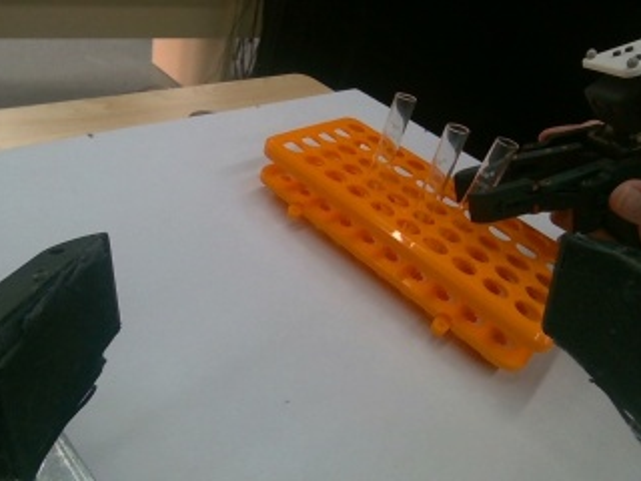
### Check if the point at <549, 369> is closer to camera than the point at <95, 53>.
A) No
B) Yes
B)

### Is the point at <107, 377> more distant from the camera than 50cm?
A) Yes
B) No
B)

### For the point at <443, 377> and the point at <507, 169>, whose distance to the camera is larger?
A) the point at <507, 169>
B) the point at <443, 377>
A)

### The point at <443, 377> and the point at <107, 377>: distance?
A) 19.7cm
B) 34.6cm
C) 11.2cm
A)

